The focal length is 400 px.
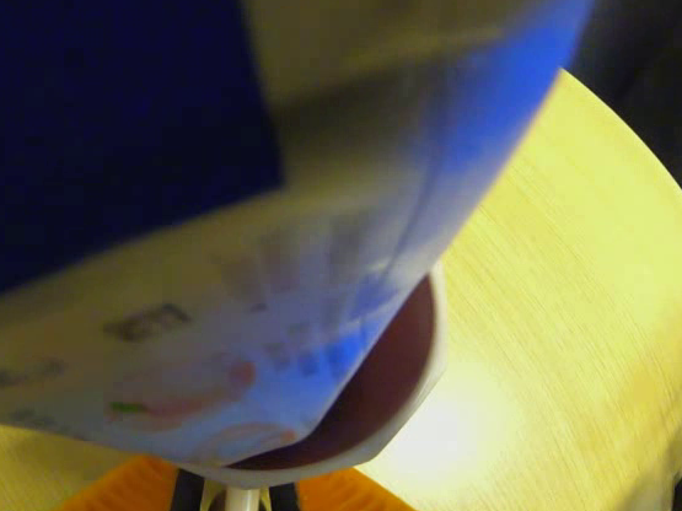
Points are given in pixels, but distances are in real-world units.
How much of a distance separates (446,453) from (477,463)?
24mm

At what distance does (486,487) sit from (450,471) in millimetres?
31

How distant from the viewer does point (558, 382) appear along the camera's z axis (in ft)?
0.699

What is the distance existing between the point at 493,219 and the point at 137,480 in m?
0.256

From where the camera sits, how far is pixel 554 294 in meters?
0.238

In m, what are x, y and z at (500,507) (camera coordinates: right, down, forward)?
(0.110, 0.165, 0.176)

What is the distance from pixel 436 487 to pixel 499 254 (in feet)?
0.528

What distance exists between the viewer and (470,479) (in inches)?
7.09

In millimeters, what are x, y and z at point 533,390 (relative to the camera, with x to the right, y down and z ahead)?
(124, 89, 208)

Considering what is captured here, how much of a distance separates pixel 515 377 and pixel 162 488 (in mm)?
198

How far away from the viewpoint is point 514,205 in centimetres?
26.3

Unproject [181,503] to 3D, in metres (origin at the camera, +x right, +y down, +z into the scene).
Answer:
(-0.038, 0.076, 0.079)

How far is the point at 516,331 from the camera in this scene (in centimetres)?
22.2

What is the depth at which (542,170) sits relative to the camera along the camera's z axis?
0.283 m

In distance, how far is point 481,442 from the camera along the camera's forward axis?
190mm

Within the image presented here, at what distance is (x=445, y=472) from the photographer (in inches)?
7.07

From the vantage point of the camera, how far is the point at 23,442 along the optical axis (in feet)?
0.443
